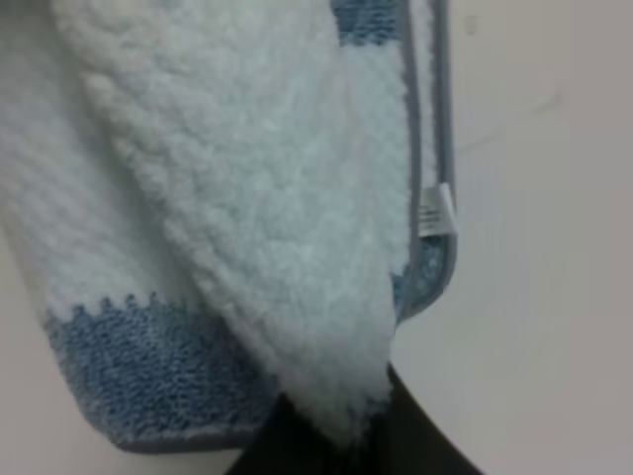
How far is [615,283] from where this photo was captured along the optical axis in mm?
314

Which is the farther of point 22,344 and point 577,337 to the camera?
point 577,337

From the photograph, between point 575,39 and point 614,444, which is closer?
point 575,39

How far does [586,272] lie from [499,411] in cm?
8.2

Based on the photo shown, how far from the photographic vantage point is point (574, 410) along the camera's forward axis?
324 mm

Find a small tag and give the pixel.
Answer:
(433, 209)

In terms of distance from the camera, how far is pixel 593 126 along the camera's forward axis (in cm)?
28.6

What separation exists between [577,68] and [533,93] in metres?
0.025

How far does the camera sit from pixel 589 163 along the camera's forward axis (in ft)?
0.953

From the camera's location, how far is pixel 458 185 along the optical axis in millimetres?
270

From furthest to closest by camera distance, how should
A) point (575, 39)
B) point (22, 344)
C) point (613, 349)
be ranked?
point (613, 349) > point (575, 39) > point (22, 344)

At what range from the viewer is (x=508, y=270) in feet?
0.951

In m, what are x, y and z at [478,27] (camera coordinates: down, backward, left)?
(-0.089, -0.255, -0.067)

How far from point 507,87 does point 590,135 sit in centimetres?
5.3

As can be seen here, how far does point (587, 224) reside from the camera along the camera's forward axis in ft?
0.979

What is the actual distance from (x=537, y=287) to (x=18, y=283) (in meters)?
0.230

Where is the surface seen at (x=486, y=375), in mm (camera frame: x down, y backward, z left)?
(67, -299, -82)

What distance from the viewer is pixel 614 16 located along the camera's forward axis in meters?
0.275
